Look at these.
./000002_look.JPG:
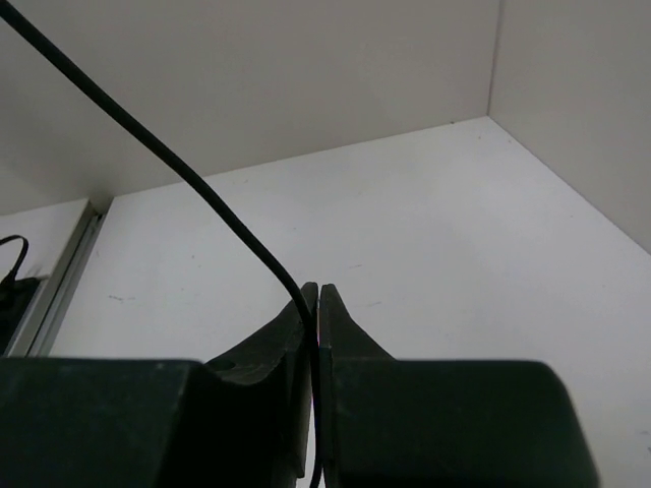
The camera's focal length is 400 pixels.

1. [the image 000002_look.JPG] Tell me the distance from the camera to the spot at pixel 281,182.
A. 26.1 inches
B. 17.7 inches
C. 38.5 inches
A
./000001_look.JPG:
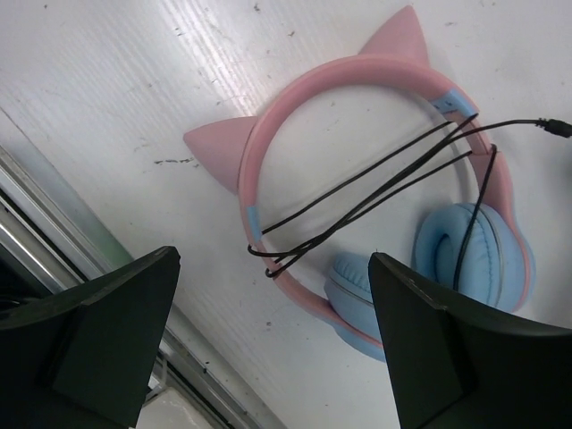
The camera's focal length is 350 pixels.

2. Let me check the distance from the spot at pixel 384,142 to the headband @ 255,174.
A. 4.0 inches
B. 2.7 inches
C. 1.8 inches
A
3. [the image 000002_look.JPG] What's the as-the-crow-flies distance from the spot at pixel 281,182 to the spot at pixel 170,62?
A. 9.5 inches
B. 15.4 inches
A
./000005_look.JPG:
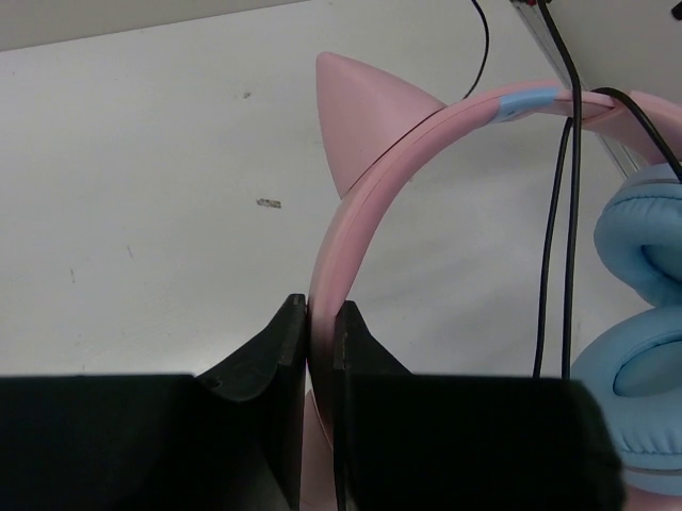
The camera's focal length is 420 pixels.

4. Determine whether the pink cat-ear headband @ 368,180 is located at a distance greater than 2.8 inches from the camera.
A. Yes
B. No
A
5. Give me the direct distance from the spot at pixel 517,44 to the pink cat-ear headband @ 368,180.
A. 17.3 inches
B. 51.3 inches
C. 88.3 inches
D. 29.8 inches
D
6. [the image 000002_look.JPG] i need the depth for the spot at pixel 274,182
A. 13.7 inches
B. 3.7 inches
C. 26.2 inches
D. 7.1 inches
C
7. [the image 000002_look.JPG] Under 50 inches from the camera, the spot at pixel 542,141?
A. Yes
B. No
A
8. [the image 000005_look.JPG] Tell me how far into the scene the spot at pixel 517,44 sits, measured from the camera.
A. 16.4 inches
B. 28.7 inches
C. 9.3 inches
B
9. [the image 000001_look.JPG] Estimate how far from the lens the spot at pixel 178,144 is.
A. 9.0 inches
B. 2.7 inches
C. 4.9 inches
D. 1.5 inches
A
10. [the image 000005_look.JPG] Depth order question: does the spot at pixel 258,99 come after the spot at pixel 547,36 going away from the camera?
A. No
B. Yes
A
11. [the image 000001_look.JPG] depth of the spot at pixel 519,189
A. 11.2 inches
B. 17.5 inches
A
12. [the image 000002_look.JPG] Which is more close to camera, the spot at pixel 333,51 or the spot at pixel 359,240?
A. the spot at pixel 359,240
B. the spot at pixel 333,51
A
